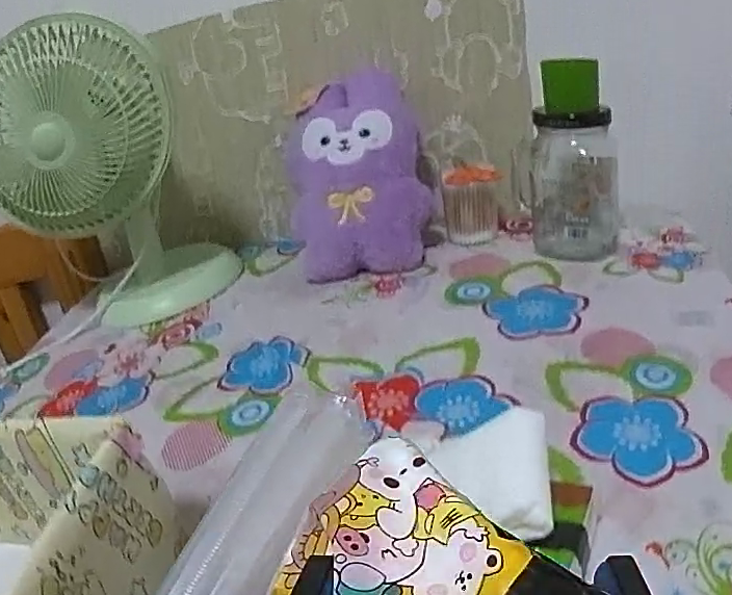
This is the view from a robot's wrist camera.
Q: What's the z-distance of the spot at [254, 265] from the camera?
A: 0.725 meters
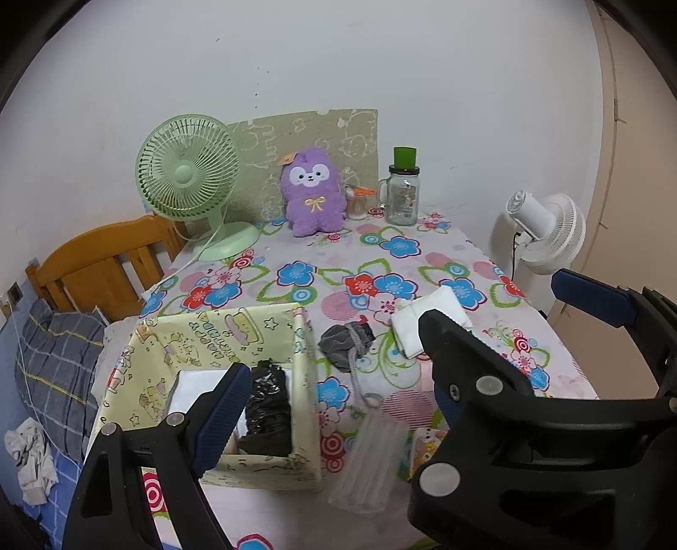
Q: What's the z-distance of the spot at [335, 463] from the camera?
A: 0.214 meters
